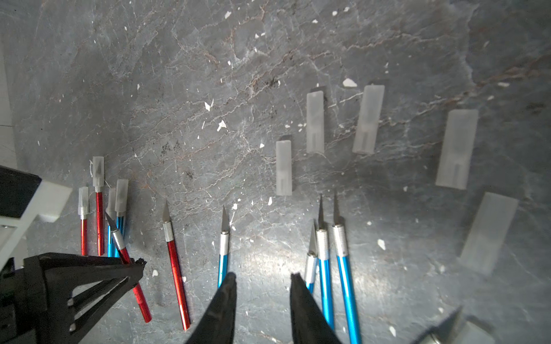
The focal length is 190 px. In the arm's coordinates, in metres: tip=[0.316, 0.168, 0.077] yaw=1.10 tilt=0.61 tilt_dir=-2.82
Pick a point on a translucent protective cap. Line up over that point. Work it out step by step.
Translucent protective cap: at (123, 182)
Where the gripper would land: (303, 235)
Gap right in the picture ≈ -0.235 m
Gap up in the picture ≈ 0.030 m
Picture right, in the arm's axes = (cos(yaw), sin(yaw)) = (cos(1.10), sin(1.10)) = (0.454, 0.891)
Picture up, in the arm's axes = (-sin(yaw), cos(yaw)) = (-0.891, 0.454)
Move = gap right × picture right + gap up × picture up = -0.235 × (0.454, 0.891) + 0.030 × (-0.891, 0.454) = (-0.133, -0.196) m
New position = tip + move = (0.316, 0.168) + (-0.133, -0.196) = (0.183, -0.028) m
Length of the move = √((-0.133)² + (-0.196)²) = 0.237 m
Already lined up (within 0.02 m)? 0.237 ≥ 0.02, so no
